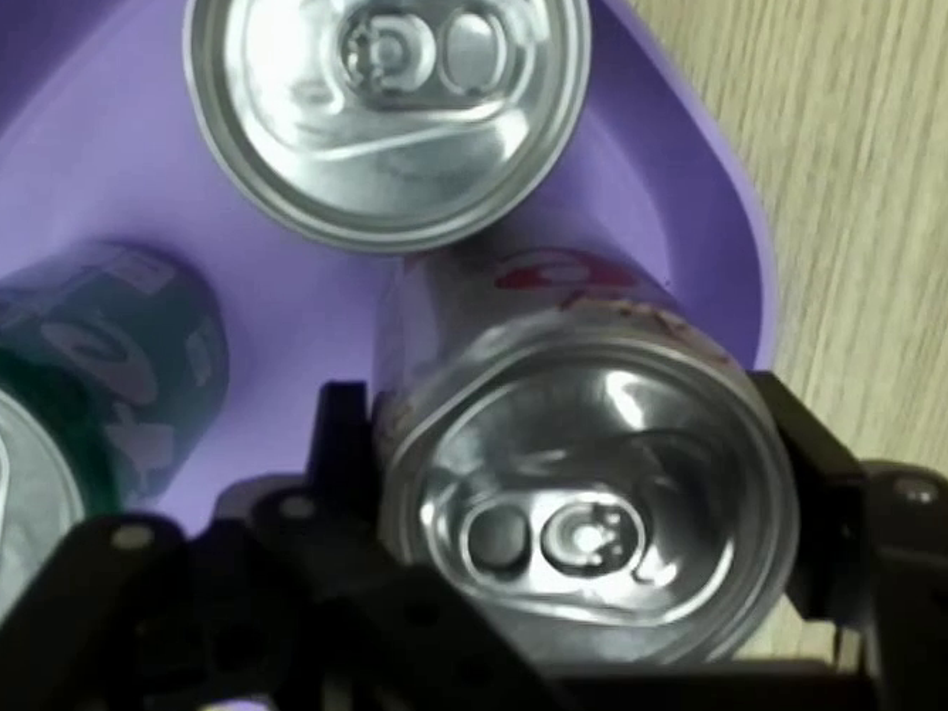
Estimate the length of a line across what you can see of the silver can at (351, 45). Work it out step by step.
Actual size ≈ 5.5 cm
Edge pixels: (186, 45), (589, 45)
Size in pixels = 589 − 186 = 403 px
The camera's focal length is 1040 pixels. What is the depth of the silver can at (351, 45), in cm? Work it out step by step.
Depth = focal length × actual size ÷ size in pixels = 1040 × 5.5 ÷ 403 = 14.2 cm
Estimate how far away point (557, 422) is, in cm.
13.3
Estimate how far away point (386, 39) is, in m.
0.142
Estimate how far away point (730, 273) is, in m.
0.229
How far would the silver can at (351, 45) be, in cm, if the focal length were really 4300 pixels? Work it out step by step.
Depth = focal length × actual size ÷ size in pixels = 4300 × 5.5 ÷ 403 = 58.7 cm
